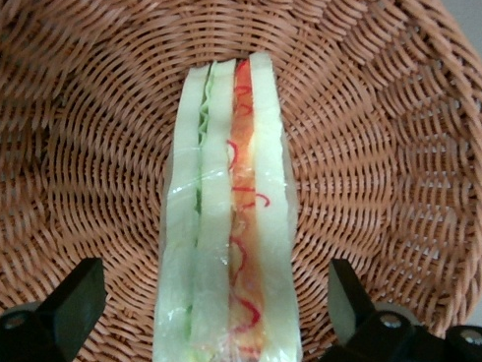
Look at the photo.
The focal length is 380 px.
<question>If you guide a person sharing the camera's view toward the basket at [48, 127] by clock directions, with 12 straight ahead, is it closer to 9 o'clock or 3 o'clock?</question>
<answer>9 o'clock.</answer>
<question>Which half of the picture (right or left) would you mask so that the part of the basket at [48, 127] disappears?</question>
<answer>Left.</answer>
